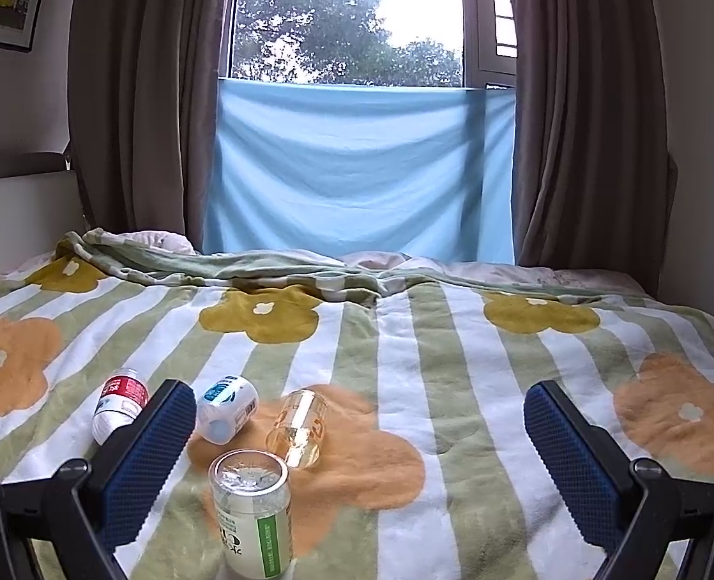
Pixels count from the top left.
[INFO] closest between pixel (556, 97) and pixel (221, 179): pixel (556, 97)
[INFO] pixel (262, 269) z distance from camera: 34.7 inches
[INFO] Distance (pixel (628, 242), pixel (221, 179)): 54.7 inches
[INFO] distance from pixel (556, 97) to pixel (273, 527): 50.2 inches
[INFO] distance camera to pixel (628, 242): 42.0 inches
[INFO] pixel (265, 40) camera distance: 48.8 inches
